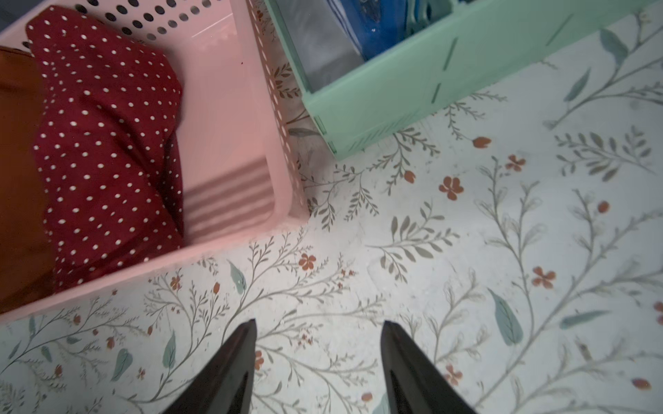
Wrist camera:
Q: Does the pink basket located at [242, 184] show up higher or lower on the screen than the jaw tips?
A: higher
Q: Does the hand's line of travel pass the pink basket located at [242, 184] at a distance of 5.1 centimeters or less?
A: no
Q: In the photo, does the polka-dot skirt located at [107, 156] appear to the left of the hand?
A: yes
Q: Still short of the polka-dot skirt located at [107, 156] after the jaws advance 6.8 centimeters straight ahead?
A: yes
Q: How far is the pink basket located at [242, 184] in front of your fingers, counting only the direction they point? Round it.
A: 6 inches
